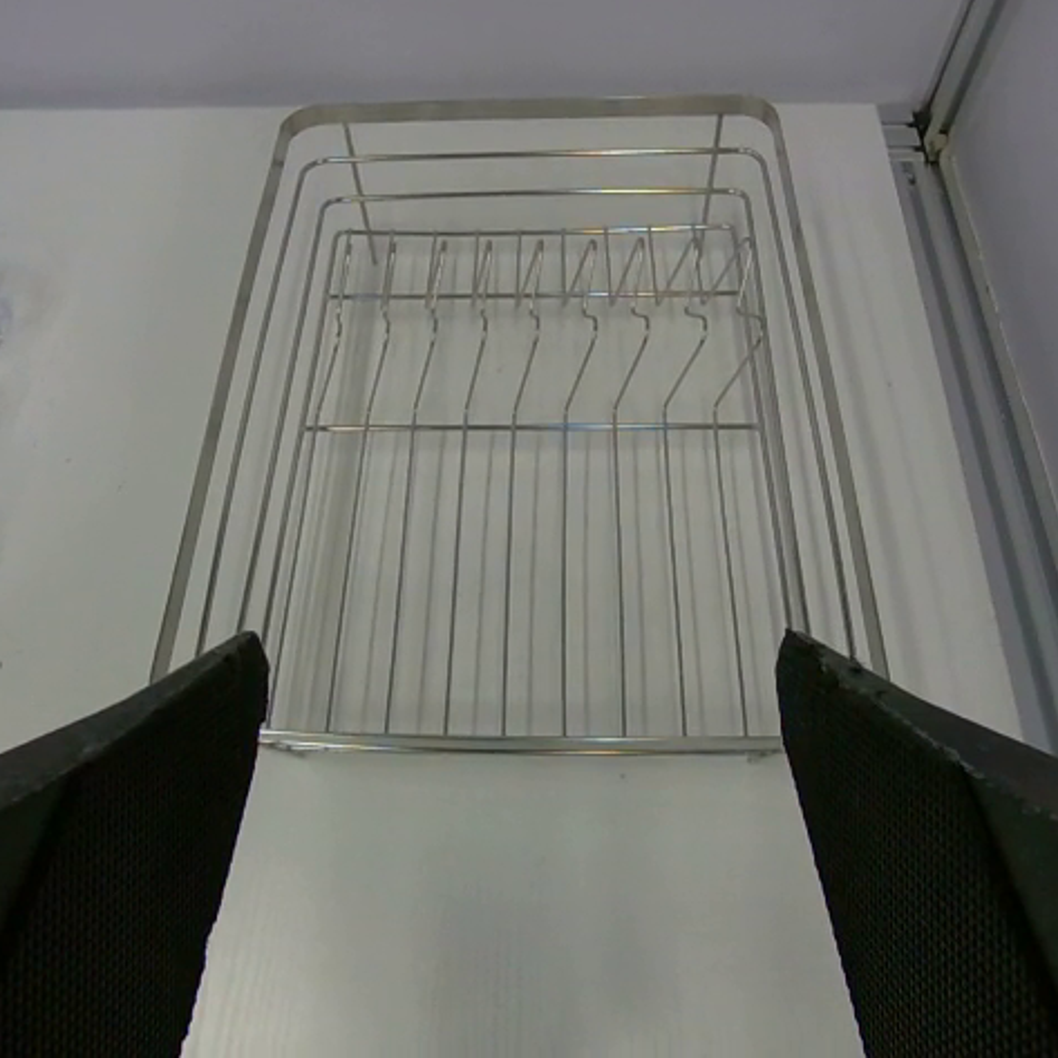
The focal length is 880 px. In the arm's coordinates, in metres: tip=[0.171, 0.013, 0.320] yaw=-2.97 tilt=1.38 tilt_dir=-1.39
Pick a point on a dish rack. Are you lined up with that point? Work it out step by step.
Dish rack: pixel (522, 493)
Where the gripper would land if it went straight down: (552, 884)
Error right in the picture ~ -0.014 m
Error up in the picture ~ 0.222 m
Picture right, in the arm's axes = (cos(yaw), sin(yaw)) = (cos(-2.97), sin(-2.97)) = (-0.985, -0.171)
Picture up, in the arm's axes = (-sin(yaw), cos(yaw)) = (0.171, -0.985)
Move = error right * picture right + error up * picture up = -0.014 * (-0.985, -0.171) + 0.222 * (0.171, -0.985) = (0.052, -0.216) m
New position = tip + move = (0.171, 0.013) + (0.052, -0.216) = (0.223, -0.203) m
Length of the move = sqrt(0.052**2 + (-0.216)**2) = 0.222 m
Lined up (within 0.02 m)? 0.222 >= 0.02, so no
